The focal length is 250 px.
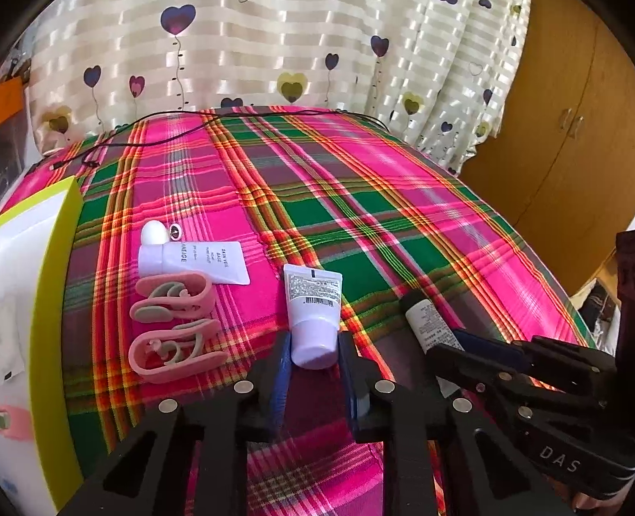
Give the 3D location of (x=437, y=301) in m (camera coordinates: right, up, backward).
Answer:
(0.089, -0.031, -0.170)

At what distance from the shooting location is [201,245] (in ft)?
0.48

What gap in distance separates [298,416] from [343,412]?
0.02 metres

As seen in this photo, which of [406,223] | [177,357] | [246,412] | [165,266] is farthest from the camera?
[406,223]

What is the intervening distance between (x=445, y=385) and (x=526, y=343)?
62 millimetres

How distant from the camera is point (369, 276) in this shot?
175 mm

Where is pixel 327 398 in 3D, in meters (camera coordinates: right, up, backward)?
(0.005, -0.069, -0.111)

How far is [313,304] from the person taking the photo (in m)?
0.13

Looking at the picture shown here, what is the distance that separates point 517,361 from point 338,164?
0.898 feet

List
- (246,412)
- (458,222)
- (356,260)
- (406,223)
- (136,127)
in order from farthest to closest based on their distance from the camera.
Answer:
(136,127)
(458,222)
(406,223)
(356,260)
(246,412)

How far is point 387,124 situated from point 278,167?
55.2 cm

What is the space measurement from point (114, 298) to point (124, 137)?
33.6 cm

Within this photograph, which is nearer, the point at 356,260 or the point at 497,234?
the point at 356,260

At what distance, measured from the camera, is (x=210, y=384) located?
104 mm

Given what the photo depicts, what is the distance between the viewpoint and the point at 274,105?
0.48m

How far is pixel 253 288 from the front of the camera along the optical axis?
0.488 feet

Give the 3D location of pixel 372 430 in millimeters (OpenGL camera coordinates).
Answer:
(17, -52, -62)

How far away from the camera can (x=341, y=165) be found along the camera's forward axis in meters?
0.29

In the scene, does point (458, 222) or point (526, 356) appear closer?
point (526, 356)

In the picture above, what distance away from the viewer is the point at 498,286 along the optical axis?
0.20 meters

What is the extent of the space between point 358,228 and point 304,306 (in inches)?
4.13

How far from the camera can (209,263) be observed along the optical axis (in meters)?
0.14

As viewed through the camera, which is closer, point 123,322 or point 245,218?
point 123,322
